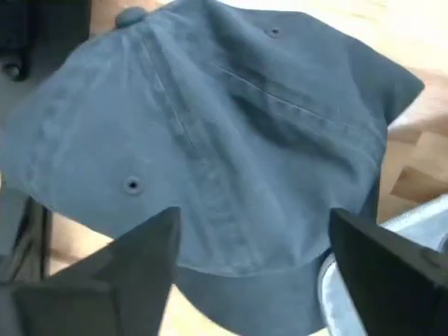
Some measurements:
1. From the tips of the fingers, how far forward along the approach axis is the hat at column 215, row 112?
1.8 inches.
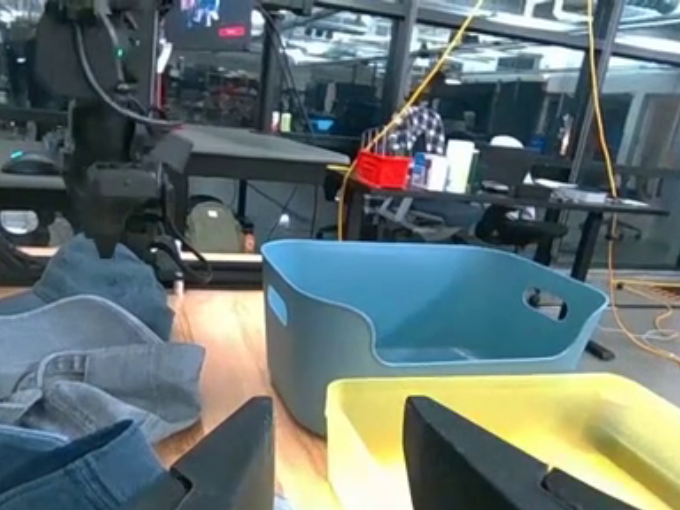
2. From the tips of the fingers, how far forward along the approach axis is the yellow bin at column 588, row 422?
12.0 inches.
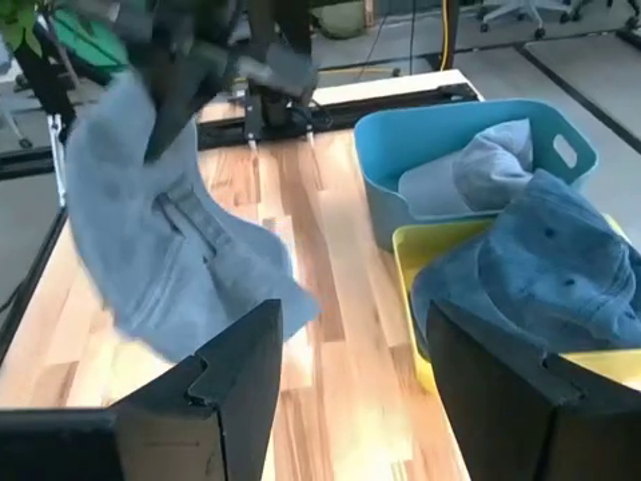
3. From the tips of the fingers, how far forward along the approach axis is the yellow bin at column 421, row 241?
15.6 inches.
